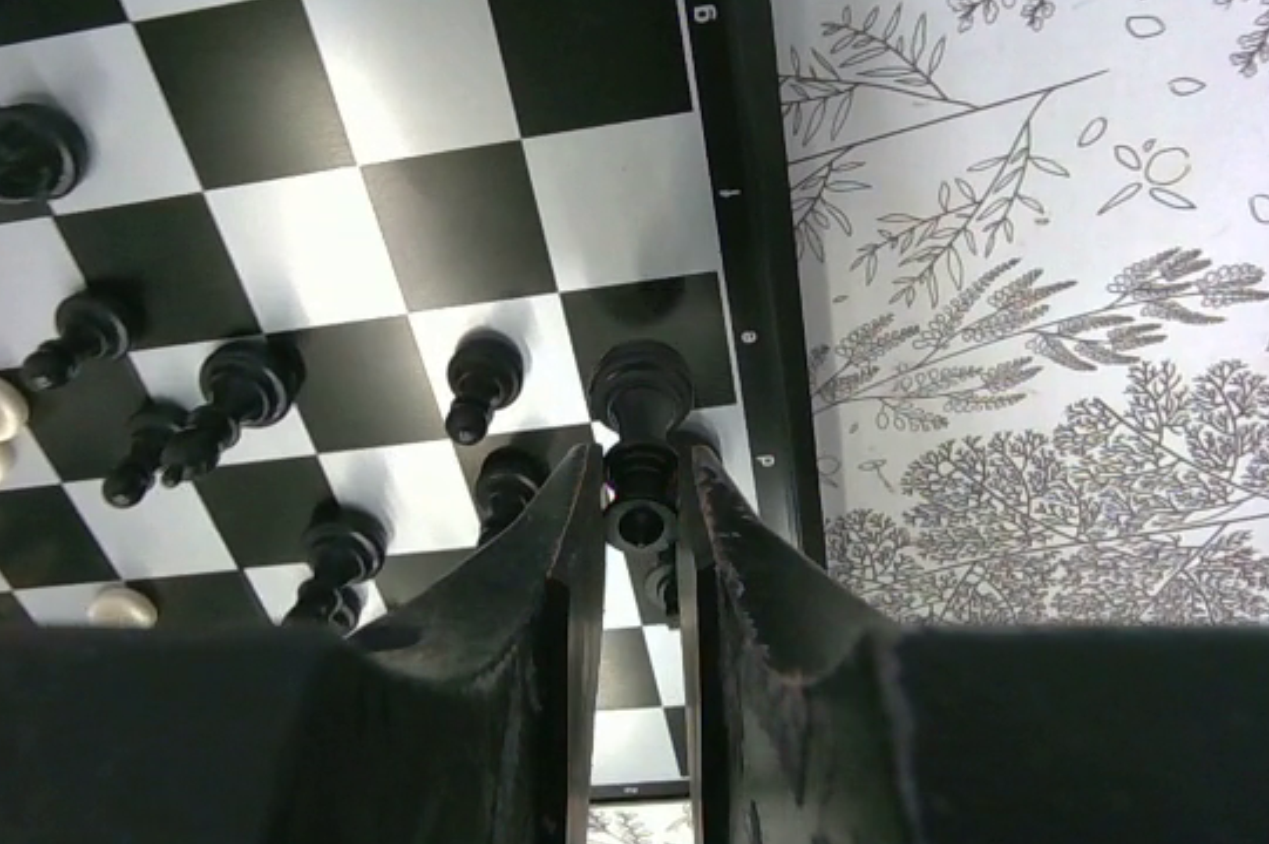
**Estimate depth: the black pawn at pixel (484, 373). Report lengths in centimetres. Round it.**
19 cm.

